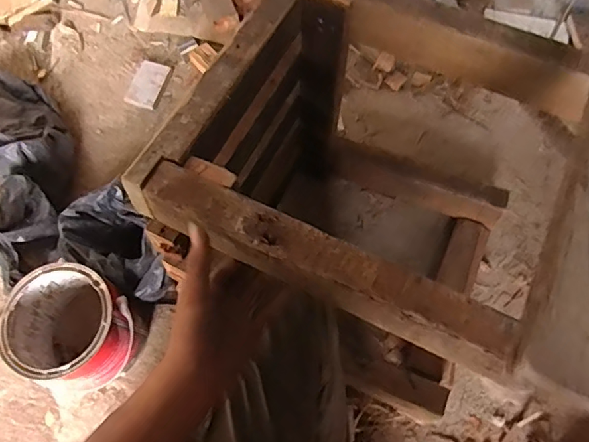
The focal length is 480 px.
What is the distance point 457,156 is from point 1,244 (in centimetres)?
78.8

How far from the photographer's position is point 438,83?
0.96 meters

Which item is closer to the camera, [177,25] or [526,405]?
[526,405]

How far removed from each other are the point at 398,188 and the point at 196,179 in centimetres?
49.4

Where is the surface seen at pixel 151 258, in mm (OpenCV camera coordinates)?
(-207, 53, 699)

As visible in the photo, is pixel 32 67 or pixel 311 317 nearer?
pixel 311 317

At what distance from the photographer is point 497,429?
74.1cm

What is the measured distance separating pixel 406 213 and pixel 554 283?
582 millimetres

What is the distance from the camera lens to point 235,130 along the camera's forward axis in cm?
54.1

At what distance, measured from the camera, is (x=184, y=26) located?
1009mm

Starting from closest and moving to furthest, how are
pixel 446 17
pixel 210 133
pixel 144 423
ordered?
pixel 144 423
pixel 210 133
pixel 446 17

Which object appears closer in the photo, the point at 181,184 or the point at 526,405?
the point at 181,184

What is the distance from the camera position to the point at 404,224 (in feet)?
2.90

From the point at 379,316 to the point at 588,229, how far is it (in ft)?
0.57

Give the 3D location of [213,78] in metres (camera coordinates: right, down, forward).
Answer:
(-0.083, -0.145, 0.485)

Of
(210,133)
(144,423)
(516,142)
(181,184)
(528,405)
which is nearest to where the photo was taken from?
(144,423)

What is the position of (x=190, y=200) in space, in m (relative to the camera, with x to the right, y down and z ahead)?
(-0.092, -0.018, 0.426)

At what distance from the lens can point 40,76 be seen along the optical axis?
1.02 m

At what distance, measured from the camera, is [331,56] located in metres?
0.61

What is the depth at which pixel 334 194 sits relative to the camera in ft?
2.85

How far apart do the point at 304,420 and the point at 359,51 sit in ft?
2.50

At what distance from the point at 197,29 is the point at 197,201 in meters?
0.71

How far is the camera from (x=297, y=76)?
25.87 inches
